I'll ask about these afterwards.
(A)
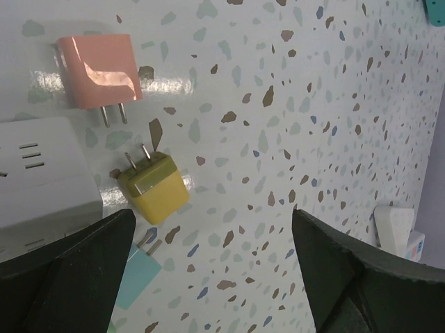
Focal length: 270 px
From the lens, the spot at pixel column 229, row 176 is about 11.2 inches away.
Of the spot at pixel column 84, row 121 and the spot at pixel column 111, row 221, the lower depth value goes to the spot at pixel column 111, row 221.
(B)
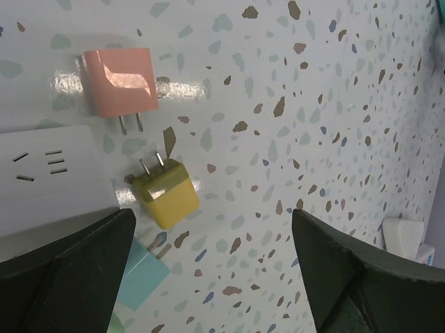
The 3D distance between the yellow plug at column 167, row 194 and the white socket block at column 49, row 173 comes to 3.6 inches.
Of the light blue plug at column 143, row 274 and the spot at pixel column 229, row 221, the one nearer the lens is the light blue plug at column 143, row 274.
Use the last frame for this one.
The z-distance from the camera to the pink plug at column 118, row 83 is 6.9 inches.
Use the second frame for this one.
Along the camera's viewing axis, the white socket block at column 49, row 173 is 5.2 inches out.
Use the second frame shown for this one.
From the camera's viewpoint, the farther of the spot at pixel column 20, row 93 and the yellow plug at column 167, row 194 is the yellow plug at column 167, row 194.
